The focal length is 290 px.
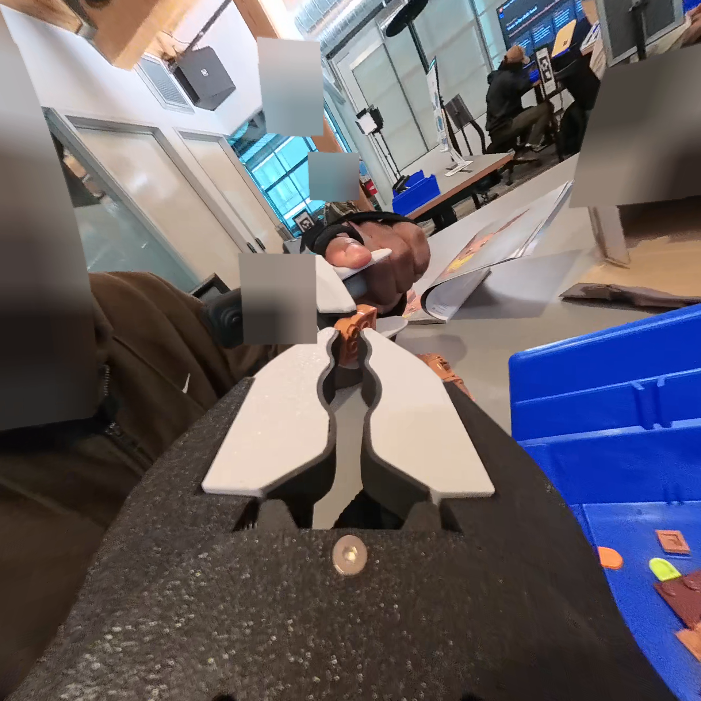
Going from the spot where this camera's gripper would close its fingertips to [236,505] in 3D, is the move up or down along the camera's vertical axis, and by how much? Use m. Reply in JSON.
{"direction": "down", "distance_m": 0.041}

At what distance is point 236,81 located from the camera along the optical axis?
140.06 inches

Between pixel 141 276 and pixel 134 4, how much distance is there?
3.593 metres

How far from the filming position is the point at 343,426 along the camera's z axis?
13.17 inches

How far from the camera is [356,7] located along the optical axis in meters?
3.821

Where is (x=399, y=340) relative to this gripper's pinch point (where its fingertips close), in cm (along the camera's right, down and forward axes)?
(7.1, -0.6, 28.1)

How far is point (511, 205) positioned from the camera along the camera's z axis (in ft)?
1.953

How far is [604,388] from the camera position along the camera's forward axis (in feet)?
0.409

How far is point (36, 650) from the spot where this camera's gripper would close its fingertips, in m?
0.299

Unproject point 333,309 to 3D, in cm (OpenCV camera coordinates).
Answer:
(-0.9, -2.1, 14.7)

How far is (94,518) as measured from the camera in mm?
249

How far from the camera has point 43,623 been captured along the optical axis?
202 millimetres

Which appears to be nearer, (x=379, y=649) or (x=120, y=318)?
(x=379, y=649)

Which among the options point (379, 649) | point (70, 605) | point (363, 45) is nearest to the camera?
point (379, 649)

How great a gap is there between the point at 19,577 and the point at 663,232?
609 mm

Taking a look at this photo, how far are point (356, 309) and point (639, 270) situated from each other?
294 millimetres

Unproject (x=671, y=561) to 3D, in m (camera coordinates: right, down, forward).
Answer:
(0.141, 0.093, 0.129)

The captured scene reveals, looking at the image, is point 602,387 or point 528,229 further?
point 528,229

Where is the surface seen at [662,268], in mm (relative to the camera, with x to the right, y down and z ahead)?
(272, -71, 256)

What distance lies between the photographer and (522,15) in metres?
4.186

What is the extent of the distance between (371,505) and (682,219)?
15.87 inches

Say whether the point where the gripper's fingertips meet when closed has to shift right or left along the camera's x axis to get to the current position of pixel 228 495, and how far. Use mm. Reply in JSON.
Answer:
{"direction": "left", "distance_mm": 25}

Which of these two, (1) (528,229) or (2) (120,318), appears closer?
(1) (528,229)

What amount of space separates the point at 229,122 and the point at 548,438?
5.047 metres

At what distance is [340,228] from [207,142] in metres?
4.487

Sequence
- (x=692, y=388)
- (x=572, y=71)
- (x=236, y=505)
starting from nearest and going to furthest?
1. (x=236, y=505)
2. (x=692, y=388)
3. (x=572, y=71)

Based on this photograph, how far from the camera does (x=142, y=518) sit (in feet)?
0.189
